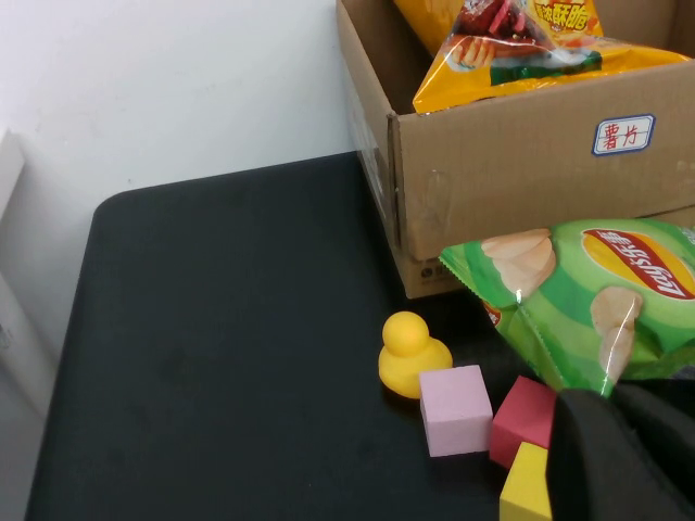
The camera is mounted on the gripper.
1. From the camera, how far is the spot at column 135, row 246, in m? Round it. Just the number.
0.58
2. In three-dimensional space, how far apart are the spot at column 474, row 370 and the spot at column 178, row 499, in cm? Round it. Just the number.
19
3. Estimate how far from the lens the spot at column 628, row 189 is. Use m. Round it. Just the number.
0.46
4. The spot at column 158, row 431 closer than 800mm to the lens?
yep
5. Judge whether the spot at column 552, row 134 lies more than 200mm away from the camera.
yep
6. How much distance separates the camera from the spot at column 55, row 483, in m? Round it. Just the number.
0.41
